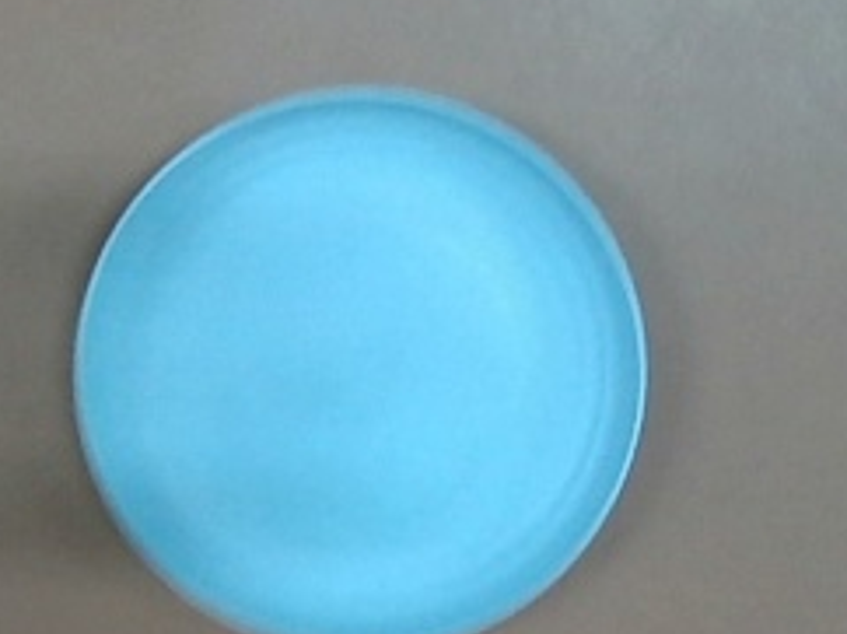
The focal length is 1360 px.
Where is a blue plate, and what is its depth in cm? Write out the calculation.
Position in the image: (362, 355)
Edges: (78, 373), (645, 373)
Size in the image = 645 − 78 = 567 px
True size ≈ 20.3 cm
Distance from the camera = focal length × true size ÷ size in the image = 1360 × 20.3 ÷ 567 = 48.7 cm
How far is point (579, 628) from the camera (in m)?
0.521
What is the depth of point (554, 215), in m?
0.474
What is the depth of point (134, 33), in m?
0.465
